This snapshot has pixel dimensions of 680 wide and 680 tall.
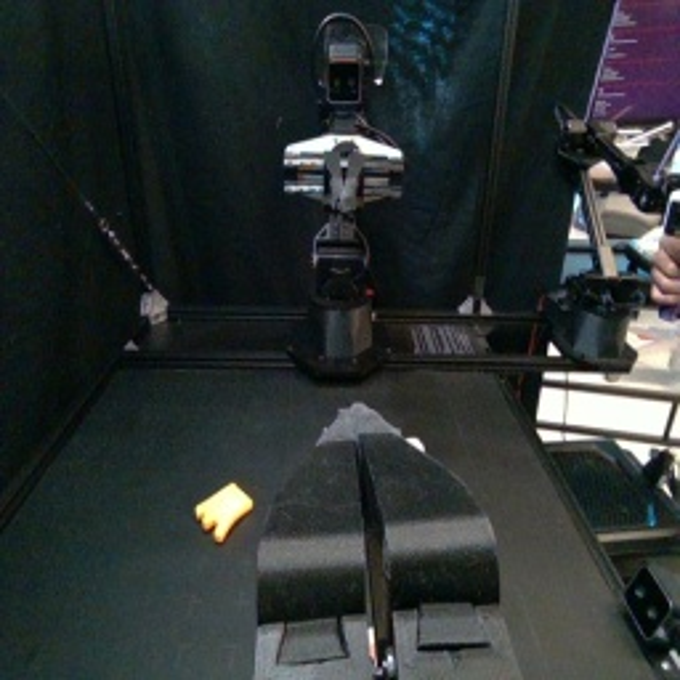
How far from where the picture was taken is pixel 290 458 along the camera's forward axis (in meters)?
0.634

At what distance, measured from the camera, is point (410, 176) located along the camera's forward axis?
1004 mm

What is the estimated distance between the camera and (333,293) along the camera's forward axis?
77.5 centimetres
